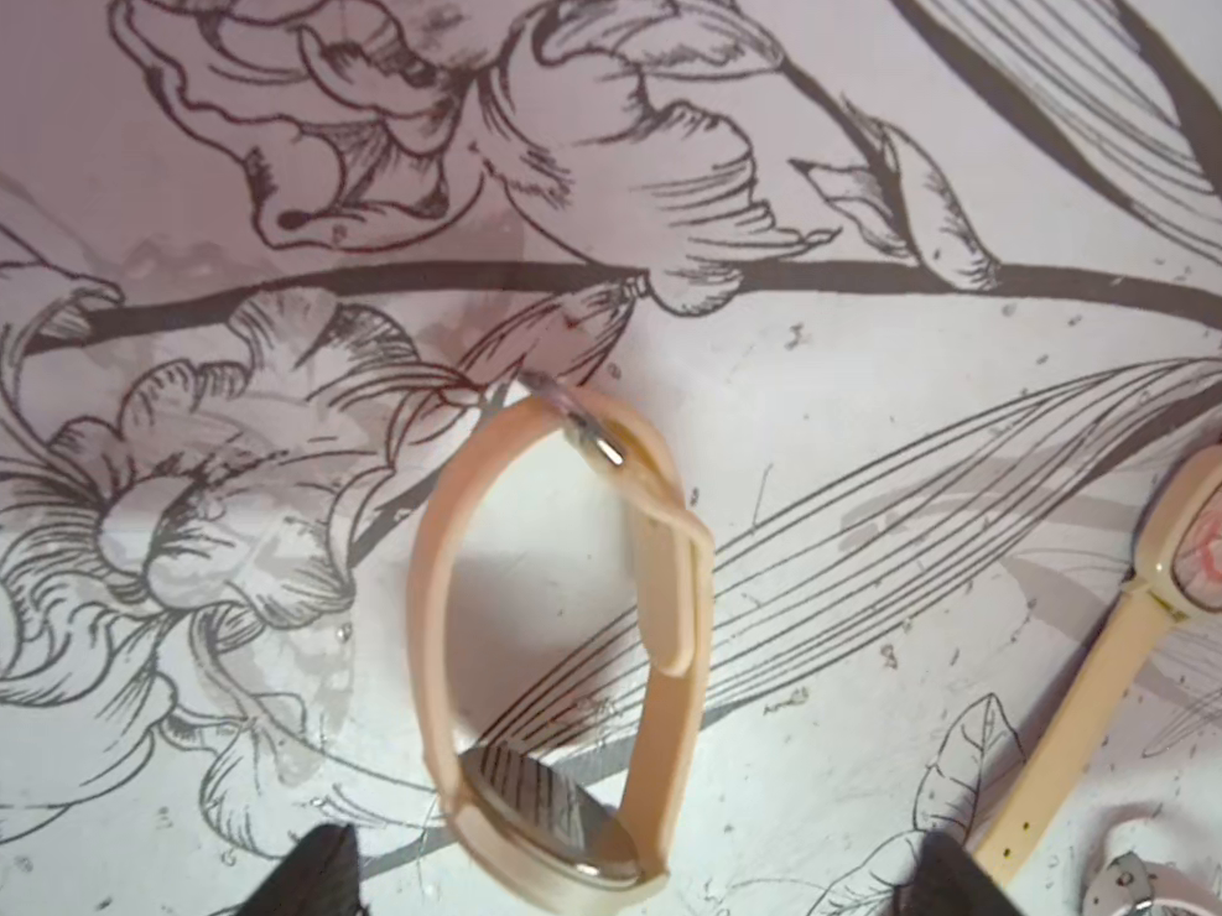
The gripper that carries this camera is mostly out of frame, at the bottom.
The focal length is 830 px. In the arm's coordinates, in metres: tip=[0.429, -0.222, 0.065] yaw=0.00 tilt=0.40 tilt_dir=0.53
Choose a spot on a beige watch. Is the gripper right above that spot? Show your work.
Beige watch: pixel (555, 655)
Where the gripper would land: (535, 643)
Gap right in the picture ≈ 0.003 m
Gap up in the picture ≈ -0.003 m
Picture right, in the arm's axes = (cos(yaw), sin(yaw)) = (cos(0.00), sin(0.00)) = (1.000, 0.000)
Picture up, in the arm's axes = (-sin(yaw), cos(yaw)) = (0.000, 1.000)
Move = gap right · picture right + gap up · picture up = 0.003 · (1.000, 0.000) + (-0.003) · (0.000, 1.000) = (0.003, -0.003) m
New position = tip + move = (0.429, -0.222) + (0.003, -0.003) = (0.432, -0.225) m
Distance to move = √(0.003² + (-0.003)²) = 0.004 m
Lined up (within 0.02 m)? 0.004 < 0.02, so yes
